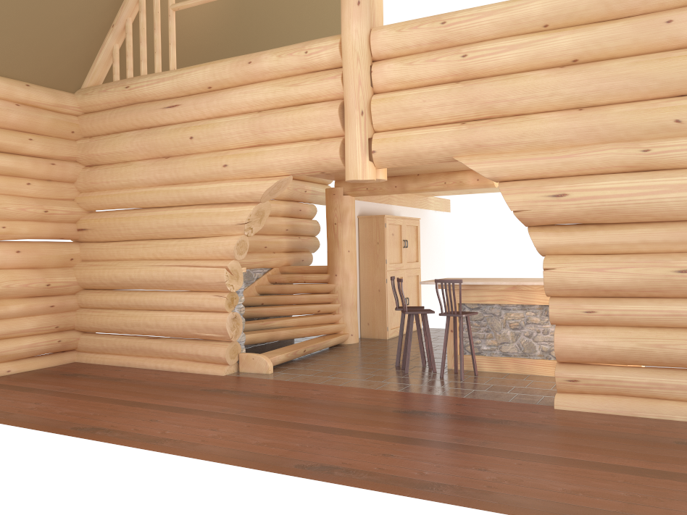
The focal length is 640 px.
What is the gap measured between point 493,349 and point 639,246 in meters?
2.90

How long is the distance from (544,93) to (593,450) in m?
3.71

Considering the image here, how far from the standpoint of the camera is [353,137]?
7.92 metres

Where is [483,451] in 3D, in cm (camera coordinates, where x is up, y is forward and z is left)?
(-164, 544, -118)

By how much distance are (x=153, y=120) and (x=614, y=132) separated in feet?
21.4

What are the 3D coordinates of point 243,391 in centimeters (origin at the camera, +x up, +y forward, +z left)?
(-167, 798, 124)

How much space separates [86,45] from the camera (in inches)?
397

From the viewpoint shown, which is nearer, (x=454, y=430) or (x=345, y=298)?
(x=454, y=430)

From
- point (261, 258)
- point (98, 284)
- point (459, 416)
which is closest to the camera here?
point (459, 416)

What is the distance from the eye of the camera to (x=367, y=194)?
1176 cm

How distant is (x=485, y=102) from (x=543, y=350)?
3484 mm

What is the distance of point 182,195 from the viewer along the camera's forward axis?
30.9 feet

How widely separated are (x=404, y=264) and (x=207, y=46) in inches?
224

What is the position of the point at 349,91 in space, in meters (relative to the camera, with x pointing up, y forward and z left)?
(2.05, 7.93, -0.08)

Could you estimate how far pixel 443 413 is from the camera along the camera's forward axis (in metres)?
6.71

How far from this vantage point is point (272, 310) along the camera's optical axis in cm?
1122

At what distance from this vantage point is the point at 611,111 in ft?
21.8

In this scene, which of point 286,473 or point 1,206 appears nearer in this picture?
point 286,473

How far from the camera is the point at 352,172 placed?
7.93m

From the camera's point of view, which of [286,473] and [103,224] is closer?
[286,473]

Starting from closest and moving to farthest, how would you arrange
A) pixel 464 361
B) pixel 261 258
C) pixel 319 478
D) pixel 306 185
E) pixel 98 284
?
pixel 319 478 < pixel 464 361 < pixel 98 284 < pixel 261 258 < pixel 306 185

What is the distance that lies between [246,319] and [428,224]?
626 centimetres

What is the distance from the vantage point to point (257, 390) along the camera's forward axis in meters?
8.00
